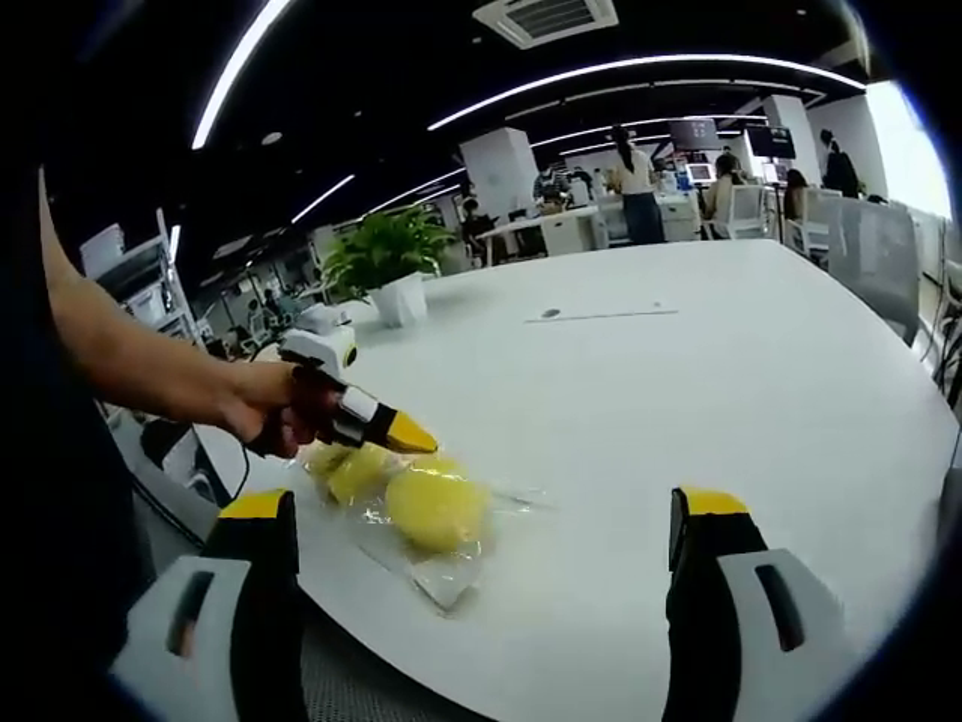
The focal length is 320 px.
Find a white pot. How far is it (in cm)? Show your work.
Pixel: (402, 304)
Edge pixels: (380, 312), (425, 294)
Apparent span = √((425 − 380)² + (312 − 294)²) = 48 px
Physical span ≈ 13.8 cm
Depth = focal length × physical span ÷ apparent span = 320 × 13.8 ÷ 48 = 92.0 cm
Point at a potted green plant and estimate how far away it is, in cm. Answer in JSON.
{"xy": [382, 259], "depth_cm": 73.6}
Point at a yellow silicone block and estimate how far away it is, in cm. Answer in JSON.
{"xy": [436, 507], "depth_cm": 22.8}
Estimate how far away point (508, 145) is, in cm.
471.0
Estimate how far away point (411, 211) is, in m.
0.81
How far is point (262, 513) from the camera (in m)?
0.07
